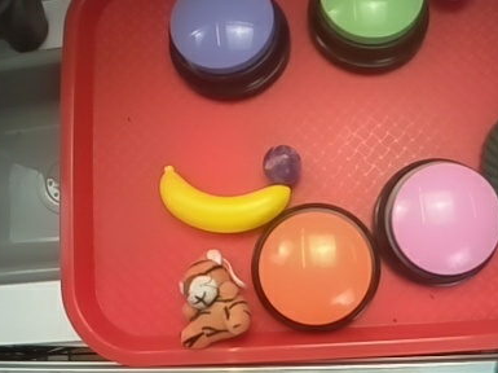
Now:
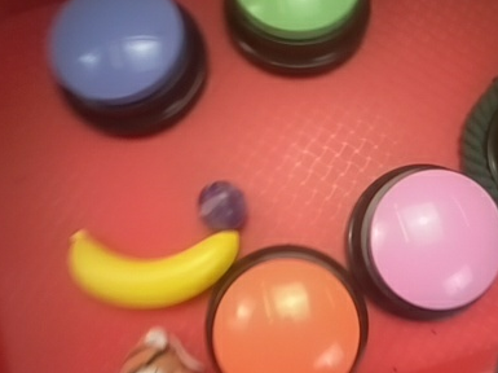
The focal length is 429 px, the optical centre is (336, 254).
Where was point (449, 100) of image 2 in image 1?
[480, 111]
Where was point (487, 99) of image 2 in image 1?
out of view
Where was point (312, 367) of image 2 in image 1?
[329, 302]
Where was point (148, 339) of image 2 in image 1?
[208, 256]
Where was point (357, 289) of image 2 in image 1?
[376, 249]
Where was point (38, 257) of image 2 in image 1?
[132, 181]
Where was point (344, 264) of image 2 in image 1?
[370, 228]
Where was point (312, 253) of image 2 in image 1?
[346, 214]
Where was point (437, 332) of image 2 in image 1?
[435, 297]
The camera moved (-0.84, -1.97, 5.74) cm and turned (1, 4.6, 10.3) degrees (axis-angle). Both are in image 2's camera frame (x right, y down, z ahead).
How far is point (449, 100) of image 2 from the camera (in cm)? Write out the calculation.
Match in image 1: (480, 111)
Lens distortion: small
Without the rotation = (480, 111) rotated by (-1, -4.6, -10.3) degrees = (416, 102)
Shift in x = 416 - 449 = -33 px
Pixels from centre = 416 - 336 = 80 px
Depth = (focal length * move right - pixels from centre * move ahead) / shift = (429 * (-0.84) - 80 * 5.74) / (-33) = (-360.36 - 459.2) / (-33) = -819.56 / (-33) = 24.8 cm
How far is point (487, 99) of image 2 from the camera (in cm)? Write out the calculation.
Match in image 1: out of view, so can't triangulate
Depth by eye ≈ 24.8 cm
